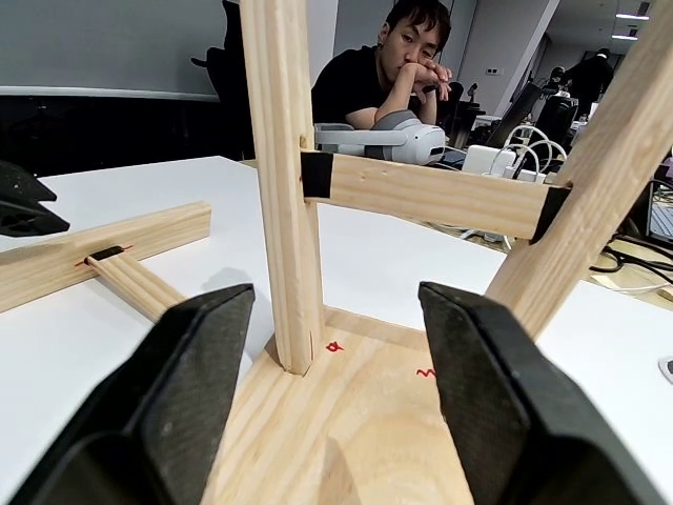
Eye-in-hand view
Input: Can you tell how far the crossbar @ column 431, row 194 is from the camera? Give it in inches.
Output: I'd say 5.7 in.
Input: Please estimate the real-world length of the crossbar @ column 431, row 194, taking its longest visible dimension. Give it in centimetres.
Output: 11.4 cm, roughly.
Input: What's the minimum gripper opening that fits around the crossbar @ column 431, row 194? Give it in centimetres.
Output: It's about 2.4 cm across.
